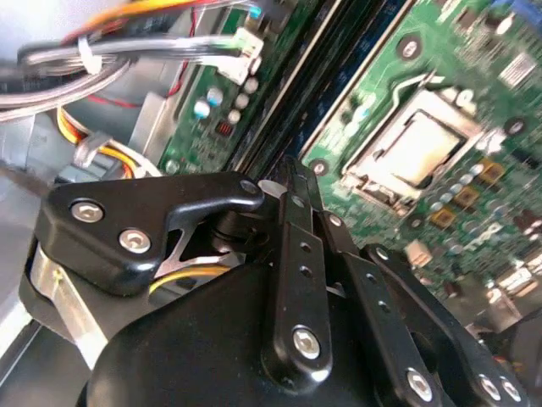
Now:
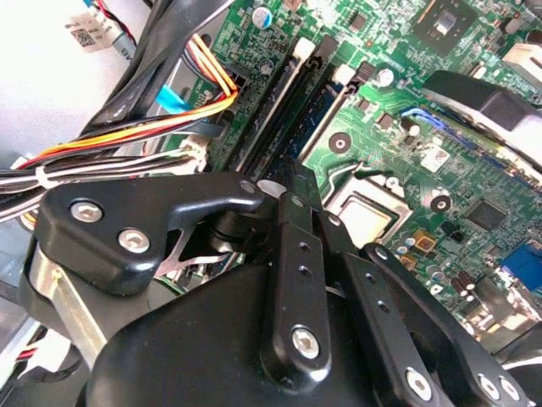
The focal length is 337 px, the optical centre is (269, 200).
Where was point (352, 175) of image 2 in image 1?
[420, 87]
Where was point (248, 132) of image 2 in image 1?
[308, 29]
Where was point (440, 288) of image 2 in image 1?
[499, 227]
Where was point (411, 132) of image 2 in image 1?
[498, 30]
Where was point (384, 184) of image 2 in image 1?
[455, 100]
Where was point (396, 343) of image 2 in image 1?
on the gripper
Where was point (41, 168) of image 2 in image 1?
[82, 42]
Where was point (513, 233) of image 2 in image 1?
out of view
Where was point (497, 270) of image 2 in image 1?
out of view
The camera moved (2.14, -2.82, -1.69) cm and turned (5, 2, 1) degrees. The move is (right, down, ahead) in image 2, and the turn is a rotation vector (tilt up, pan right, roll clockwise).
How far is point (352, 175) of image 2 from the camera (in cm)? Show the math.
Match in image 1: (420, 87)
Lens distortion: small
Corrected for the turn = (420, 87) rotated by (-5, -2, -1) degrees = (401, 118)
Shift in y = 118 - 175 = -57 px
Pixels from centre = 118 - 200 = -82 px
Depth = (focal length · move down - pixels from centre · move ahead) / shift = (337 · (-2.82) - (-82) · (-1.69)) / (-57) = (-950.34 - 138.58) / (-57) = -1088.92 / (-57) = 19.1 cm
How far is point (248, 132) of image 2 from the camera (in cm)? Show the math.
Match in image 1: (308, 29)
Lens distortion: small
Corrected for the turn = (308, 29) rotated by (-5, -2, -1) degrees = (292, 64)
Shift in y = 64 - 132 = -68 px
Pixels from centre = 64 - 200 = -136 px
Depth = (focal length · move down - pixels from centre · move ahead) / shift = (337 · (-2.82) - (-136) · (-1.69)) / (-68) = (-950.34 - 229.84) / (-68) = -1180.18 / (-68) = 17.4 cm
